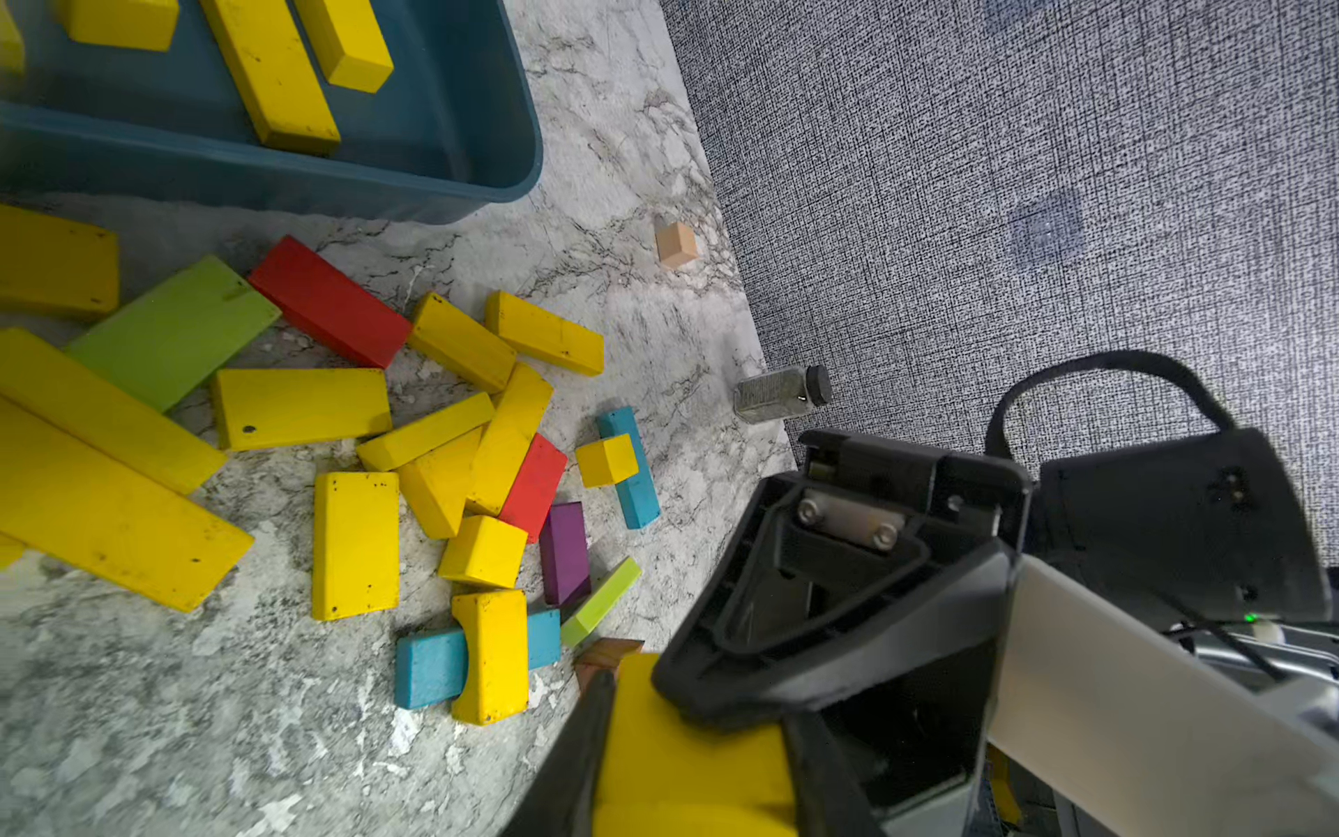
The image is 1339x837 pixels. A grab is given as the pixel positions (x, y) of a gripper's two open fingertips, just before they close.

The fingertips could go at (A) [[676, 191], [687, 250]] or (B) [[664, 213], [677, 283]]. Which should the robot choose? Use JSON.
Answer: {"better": "B", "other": "misses"}

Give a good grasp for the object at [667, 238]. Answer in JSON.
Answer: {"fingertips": [[664, 216], [676, 280]]}

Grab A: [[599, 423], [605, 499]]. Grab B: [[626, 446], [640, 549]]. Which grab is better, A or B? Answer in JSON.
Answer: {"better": "A", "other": "slips"}

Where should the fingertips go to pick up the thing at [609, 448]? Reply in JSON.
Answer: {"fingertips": [[599, 408], [619, 512]]}

